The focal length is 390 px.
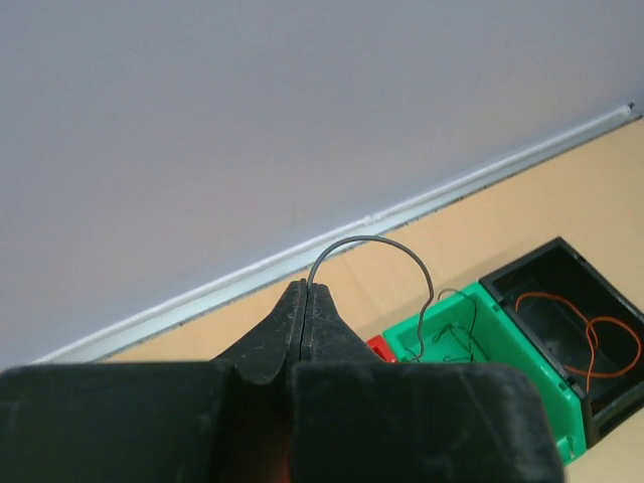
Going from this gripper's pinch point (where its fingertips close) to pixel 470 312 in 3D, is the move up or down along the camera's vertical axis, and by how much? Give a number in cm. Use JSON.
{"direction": "down", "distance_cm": 5.4}

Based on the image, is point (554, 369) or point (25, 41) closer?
point (25, 41)

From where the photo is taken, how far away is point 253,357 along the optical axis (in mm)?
79

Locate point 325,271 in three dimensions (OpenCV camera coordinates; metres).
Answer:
(0.001, 0.031, 0.514)

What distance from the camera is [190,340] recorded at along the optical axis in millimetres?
464

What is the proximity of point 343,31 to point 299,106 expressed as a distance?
0.243ft

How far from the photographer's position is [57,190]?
1.037ft

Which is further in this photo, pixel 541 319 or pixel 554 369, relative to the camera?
pixel 541 319

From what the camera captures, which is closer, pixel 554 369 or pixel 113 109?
pixel 113 109

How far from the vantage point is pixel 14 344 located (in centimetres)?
42.9

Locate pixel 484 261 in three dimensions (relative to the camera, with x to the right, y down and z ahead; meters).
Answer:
(0.211, 0.018, 0.518)

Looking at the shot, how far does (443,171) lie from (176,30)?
41.6cm

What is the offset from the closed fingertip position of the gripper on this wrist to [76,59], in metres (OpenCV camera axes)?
(-0.155, -0.137, 0.103)

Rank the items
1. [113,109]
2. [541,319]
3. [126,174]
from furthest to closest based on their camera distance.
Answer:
[541,319] → [126,174] → [113,109]

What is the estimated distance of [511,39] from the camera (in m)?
0.431

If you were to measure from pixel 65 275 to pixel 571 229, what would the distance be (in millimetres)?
622

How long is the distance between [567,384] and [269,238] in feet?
1.161

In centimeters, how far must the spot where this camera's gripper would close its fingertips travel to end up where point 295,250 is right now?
38.7

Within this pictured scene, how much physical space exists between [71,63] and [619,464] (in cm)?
57.9

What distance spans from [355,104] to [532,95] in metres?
0.294

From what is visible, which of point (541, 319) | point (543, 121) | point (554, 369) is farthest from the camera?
point (543, 121)

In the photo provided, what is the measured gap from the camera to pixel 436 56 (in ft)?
1.306

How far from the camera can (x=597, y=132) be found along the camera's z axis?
669mm

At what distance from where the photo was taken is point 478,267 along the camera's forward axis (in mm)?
512

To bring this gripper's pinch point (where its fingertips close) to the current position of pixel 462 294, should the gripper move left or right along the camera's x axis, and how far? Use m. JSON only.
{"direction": "right", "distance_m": 0.148}

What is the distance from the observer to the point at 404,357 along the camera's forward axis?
0.372m

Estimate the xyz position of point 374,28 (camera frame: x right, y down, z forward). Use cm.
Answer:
(4.3, -19.0, 33.9)
